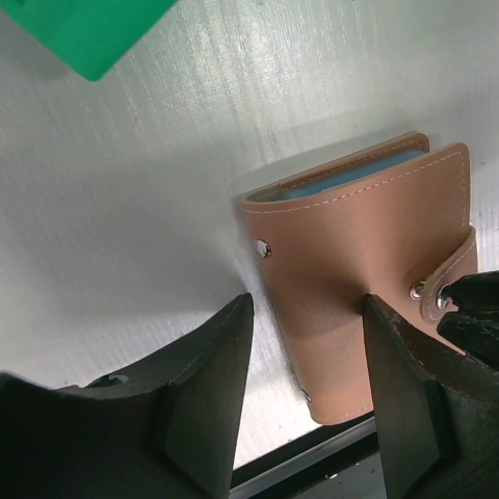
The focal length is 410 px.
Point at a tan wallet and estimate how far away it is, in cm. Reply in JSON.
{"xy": [386, 233], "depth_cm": 14.0}
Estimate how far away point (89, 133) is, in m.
0.109
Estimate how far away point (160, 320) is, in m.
0.142
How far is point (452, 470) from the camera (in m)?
0.062
